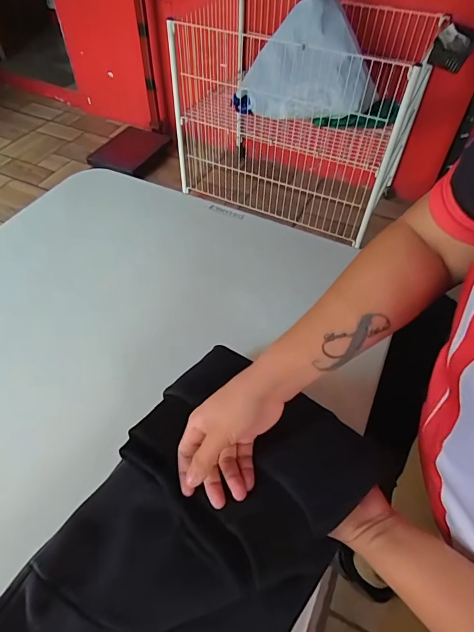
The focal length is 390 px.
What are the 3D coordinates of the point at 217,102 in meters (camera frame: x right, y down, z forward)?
(-0.081, -0.882, 1.610)

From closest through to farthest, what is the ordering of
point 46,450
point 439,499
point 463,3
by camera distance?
point 439,499
point 46,450
point 463,3

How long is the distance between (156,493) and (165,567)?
7.1cm

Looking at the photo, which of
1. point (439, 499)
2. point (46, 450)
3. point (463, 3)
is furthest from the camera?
point (463, 3)

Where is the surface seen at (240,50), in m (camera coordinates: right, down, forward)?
(0.014, -1.002, 1.462)

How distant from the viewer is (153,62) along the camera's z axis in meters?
2.031

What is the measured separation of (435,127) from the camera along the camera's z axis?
176.6 centimetres

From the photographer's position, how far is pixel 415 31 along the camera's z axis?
1.505 m

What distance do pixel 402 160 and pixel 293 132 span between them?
60.2 cm

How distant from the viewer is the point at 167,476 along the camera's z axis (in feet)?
1.305

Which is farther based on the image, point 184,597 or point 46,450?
point 46,450

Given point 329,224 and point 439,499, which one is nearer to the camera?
point 439,499

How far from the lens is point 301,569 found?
1.262 feet

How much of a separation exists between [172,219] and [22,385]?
0.426 metres

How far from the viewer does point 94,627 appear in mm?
351

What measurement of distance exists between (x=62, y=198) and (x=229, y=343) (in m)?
0.463

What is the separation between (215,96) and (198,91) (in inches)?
2.85

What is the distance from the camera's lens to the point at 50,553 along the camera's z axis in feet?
1.267

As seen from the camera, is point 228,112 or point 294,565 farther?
point 228,112

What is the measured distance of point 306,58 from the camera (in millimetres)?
1295

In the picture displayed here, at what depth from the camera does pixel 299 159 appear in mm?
1674

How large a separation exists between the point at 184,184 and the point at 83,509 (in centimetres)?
180.6

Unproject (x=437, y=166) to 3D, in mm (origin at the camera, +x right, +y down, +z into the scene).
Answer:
(991, -737, 1924)
